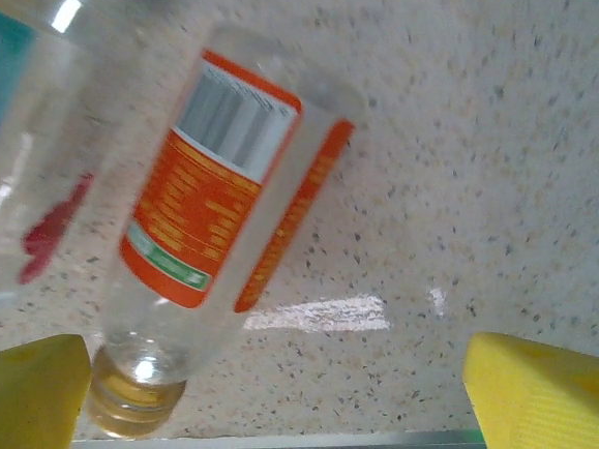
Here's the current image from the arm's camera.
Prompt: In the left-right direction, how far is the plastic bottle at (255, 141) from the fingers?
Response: Left by 6 mm

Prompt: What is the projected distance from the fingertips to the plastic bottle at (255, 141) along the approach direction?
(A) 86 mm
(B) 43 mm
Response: (B)

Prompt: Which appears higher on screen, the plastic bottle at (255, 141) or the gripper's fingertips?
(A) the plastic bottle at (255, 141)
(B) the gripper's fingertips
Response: (A)

